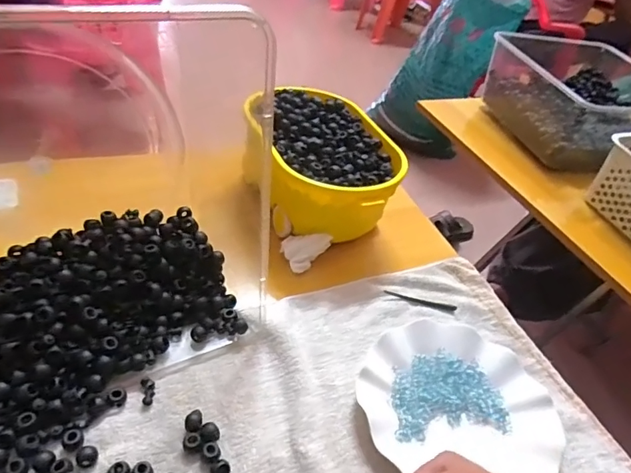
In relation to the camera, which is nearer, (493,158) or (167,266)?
(167,266)

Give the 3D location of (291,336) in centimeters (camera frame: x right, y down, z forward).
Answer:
(-2.3, 9.9, 47.4)

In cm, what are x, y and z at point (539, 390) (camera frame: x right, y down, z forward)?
(21.5, 14.8, 46.0)

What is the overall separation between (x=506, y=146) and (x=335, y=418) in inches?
27.11

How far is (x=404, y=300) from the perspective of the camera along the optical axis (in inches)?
21.36

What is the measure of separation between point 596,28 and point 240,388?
233.8 centimetres

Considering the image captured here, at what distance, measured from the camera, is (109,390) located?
399mm

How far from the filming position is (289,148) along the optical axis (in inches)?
22.94

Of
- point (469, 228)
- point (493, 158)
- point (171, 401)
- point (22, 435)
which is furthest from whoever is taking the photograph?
point (469, 228)

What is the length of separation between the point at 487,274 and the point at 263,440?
0.830 m

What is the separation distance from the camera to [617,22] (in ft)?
6.453

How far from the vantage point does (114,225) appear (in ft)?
1.521

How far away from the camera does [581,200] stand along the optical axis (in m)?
0.803

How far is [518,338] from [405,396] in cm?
17.7

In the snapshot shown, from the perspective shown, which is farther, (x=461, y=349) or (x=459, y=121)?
(x=459, y=121)

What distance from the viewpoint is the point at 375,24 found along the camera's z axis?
8.538ft

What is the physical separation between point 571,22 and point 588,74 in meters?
0.860

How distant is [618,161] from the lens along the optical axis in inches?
28.87

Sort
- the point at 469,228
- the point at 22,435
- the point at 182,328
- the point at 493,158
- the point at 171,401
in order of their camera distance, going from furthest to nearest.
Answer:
the point at 469,228, the point at 493,158, the point at 182,328, the point at 171,401, the point at 22,435

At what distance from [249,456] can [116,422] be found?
0.112 meters

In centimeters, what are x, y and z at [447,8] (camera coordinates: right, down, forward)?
(41.3, -71.5, 150.1)

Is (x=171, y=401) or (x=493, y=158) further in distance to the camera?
(x=493, y=158)

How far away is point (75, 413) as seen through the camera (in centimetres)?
38.0
